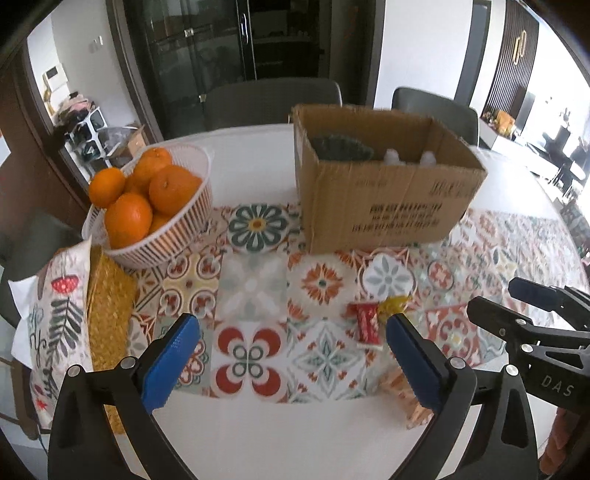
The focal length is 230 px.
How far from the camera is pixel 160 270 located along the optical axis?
0.309 metres

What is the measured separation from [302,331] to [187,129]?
1681mm

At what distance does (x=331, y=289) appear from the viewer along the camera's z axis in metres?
0.287

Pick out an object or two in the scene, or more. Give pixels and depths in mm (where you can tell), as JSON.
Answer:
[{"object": "crumpled yellow packet", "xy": [395, 305], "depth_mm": 249}, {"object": "small red packet", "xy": [367, 327], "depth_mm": 241}, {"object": "table", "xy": [258, 436], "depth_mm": 192}, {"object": "patterned mat", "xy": [258, 288], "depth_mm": 291}, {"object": "woven yellow mat", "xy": [107, 314], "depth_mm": 215}, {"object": "shiny pink packet", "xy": [409, 395]}]

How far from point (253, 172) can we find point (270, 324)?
28.9 cm

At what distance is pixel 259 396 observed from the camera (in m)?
0.218

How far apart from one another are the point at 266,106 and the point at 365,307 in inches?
20.80

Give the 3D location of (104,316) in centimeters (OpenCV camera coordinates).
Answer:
(-24.1, 8.4, 20.7)

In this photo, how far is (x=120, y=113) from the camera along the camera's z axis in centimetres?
101.7

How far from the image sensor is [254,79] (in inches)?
42.94

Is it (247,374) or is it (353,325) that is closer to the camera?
(247,374)

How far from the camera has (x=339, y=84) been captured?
123.0 centimetres

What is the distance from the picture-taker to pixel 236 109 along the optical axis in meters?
0.501

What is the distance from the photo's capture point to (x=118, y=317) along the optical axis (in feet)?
0.772

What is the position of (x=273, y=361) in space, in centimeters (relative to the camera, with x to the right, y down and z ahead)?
(-2.2, 12.8, 24.1)

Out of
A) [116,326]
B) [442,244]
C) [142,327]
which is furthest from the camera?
[442,244]

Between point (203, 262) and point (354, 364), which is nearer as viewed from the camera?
point (354, 364)

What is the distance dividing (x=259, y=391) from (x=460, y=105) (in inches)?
36.45
